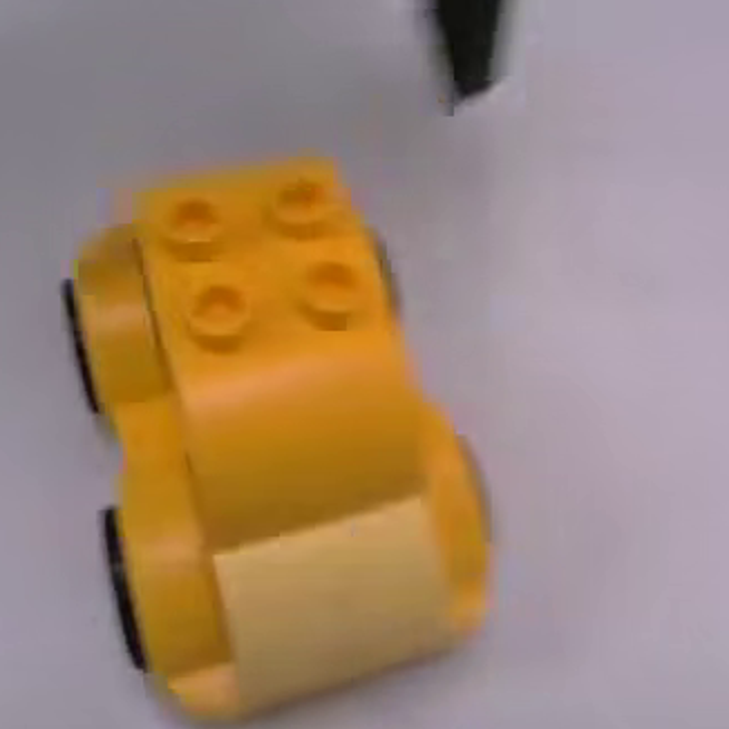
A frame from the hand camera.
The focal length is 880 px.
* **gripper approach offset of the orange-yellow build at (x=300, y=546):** 0.9 inches
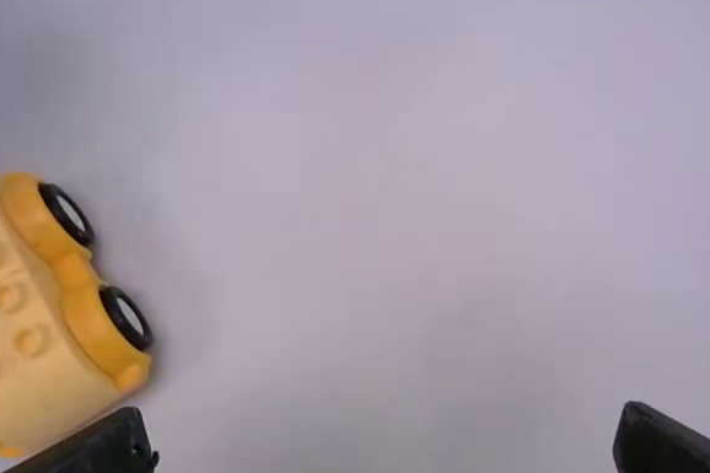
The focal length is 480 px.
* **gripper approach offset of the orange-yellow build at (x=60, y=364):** 1.8 inches
